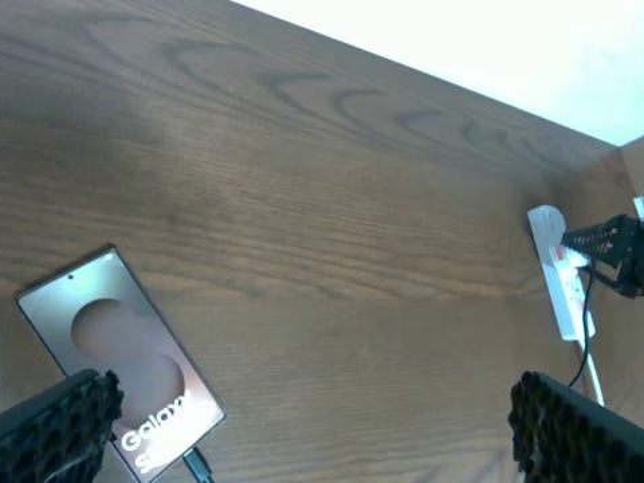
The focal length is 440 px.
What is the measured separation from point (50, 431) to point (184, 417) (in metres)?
0.278

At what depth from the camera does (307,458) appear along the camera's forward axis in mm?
383

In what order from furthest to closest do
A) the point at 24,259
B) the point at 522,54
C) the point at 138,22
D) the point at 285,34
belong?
the point at 522,54 > the point at 285,34 > the point at 138,22 > the point at 24,259

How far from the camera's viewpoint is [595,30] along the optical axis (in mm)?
635

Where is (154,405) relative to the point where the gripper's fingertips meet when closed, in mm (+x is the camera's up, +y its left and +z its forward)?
(-89, 123, 227)

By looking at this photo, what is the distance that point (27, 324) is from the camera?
0.303 meters

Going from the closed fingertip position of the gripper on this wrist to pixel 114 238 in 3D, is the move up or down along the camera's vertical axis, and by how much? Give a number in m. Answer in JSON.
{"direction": "up", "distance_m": 0.037}

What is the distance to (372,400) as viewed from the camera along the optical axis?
1.433 feet

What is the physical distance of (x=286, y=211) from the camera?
1.488 ft

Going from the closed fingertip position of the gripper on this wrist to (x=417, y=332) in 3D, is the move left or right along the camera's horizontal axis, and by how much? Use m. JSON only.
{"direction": "right", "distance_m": 0.111}

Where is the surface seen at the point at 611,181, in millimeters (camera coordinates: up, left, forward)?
(126, -611, 921)

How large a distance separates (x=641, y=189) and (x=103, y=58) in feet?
3.464

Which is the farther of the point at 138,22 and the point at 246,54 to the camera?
the point at 246,54

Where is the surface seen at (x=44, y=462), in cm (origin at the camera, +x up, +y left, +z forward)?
(-4.0, 5.1, 7.8)

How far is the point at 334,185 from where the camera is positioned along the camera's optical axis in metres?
0.501

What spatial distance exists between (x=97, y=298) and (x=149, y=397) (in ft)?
0.276

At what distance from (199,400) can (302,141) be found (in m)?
0.294

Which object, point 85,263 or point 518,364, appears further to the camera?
point 518,364

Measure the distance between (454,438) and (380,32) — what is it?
51.3cm

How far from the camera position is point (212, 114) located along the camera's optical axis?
17.41 inches

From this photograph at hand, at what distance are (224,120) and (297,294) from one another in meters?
0.194

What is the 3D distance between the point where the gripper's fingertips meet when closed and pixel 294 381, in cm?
31.9

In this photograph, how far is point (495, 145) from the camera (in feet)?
2.356

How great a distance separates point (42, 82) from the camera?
1.184 ft

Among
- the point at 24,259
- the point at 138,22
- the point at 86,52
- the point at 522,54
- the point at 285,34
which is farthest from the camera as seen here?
the point at 522,54

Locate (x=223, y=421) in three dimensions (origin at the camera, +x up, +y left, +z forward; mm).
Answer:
(-147, 81, 353)
